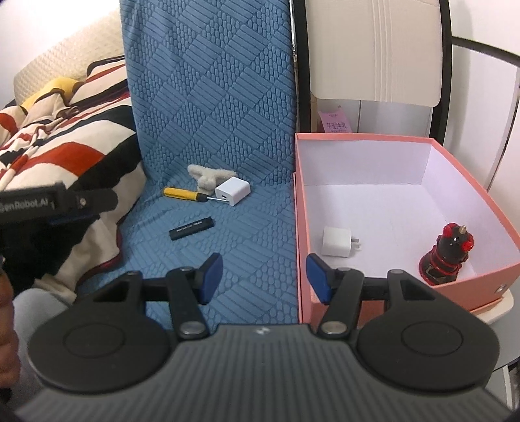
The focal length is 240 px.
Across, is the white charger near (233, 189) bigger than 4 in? no
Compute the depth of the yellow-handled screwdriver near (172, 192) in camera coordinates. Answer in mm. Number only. 488
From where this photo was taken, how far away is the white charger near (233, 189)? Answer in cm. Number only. 46.4
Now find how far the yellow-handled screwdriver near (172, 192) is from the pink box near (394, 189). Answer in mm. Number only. 475
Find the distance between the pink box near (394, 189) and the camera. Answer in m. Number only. 0.457
